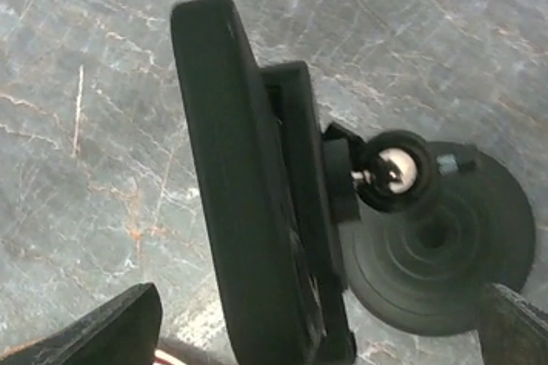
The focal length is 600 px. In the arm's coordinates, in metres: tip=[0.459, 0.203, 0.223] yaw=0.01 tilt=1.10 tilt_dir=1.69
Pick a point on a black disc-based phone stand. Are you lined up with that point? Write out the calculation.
Black disc-based phone stand: pixel (317, 230)
Going straight down, the gripper lands at: (318, 300)
Error right in the picture ≈ -0.004 m
Error up in the picture ≈ 0.021 m
Picture right, in the arm's axes = (cos(yaw), sin(yaw)) = (cos(0.01), sin(0.01)) = (1.000, 0.010)
Picture up, in the arm's axes = (-sin(yaw), cos(yaw)) = (-0.010, 1.000)
Move = error right * picture right + error up * picture up = -0.004 * (1.000, 0.010) + 0.021 * (-0.010, 1.000) = (-0.004, 0.021) m
Goal = tip + move = (0.459, 0.203) + (-0.004, 0.021) = (0.455, 0.224) m
Length of the move = sqrt((-0.004)^2 + 0.021^2) = 0.021 m
Lined up (within 0.02 m)? 0.021 >= 0.02, so no
